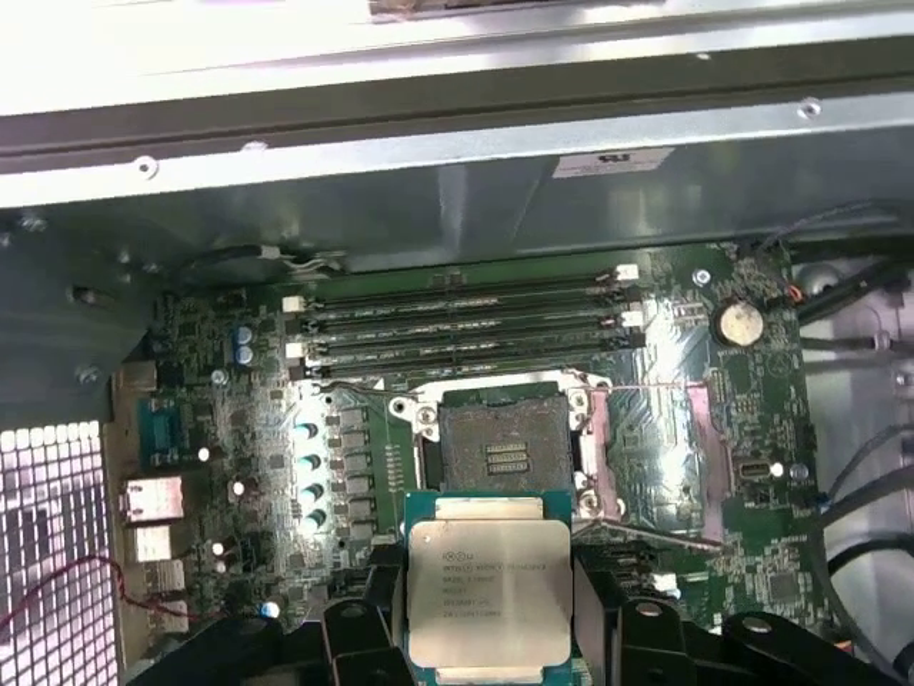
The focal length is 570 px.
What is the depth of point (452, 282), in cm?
26.5
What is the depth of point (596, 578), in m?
0.124
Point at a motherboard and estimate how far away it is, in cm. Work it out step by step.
Pixel: (630, 382)
Edge pixels: (141, 468), (813, 432)
Size in the image = sqrt((813 - 141)^2 + (468 - 432)^2) = 673 px
Physical size ≈ 30.4 cm
Distance from the camera = focal length * physical size / size in the image = 570 * 30.4 / 673 = 25.7 cm
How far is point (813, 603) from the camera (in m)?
0.260
